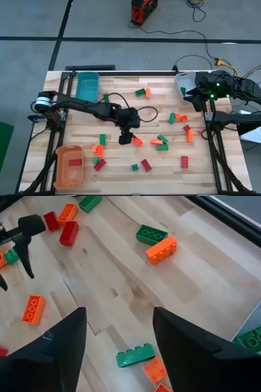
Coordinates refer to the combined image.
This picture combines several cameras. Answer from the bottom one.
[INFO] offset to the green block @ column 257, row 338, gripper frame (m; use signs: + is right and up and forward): (0.215, -0.120, 0.142)
